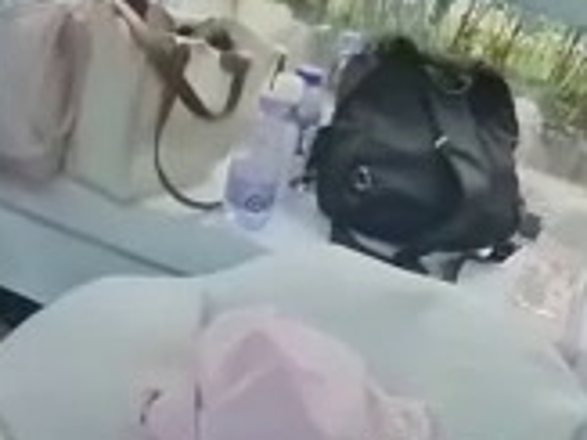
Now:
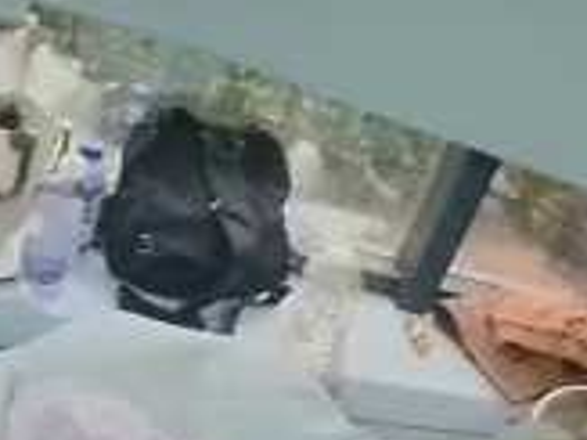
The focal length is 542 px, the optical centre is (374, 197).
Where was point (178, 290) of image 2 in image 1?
[395, 234]
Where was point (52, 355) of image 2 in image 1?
[254, 283]
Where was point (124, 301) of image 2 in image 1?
[337, 238]
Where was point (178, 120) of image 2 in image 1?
[400, 51]
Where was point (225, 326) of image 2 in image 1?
[447, 276]
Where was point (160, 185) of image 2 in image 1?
[380, 118]
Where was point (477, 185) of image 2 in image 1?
out of view
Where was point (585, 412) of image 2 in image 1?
out of view
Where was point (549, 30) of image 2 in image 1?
out of view
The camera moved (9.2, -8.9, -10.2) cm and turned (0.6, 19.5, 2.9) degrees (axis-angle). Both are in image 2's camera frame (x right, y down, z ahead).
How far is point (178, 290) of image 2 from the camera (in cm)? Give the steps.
In image 1: (395, 234)
Lens distortion: too large to triangulate
Depth by eye: about 85.1 cm
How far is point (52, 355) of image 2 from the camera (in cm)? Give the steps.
In image 1: (254, 283)
Lens distortion: too large to triangulate
Depth by eye: about 64.2 cm
